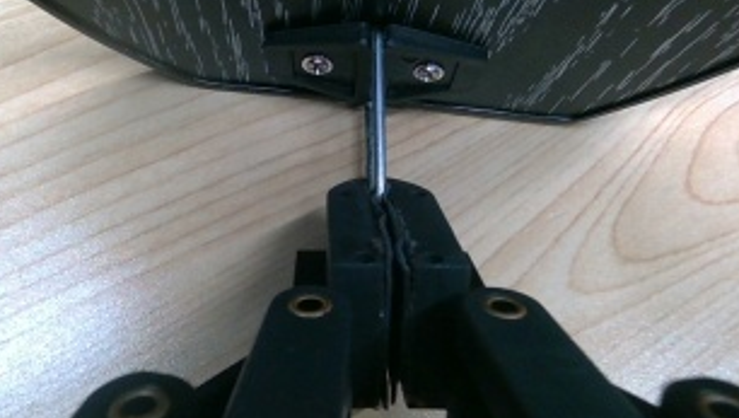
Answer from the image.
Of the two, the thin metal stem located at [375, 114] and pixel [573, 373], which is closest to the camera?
pixel [573, 373]
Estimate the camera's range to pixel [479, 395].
7.0 cm
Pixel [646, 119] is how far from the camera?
14.6 cm
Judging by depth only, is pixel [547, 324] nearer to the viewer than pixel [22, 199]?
yes
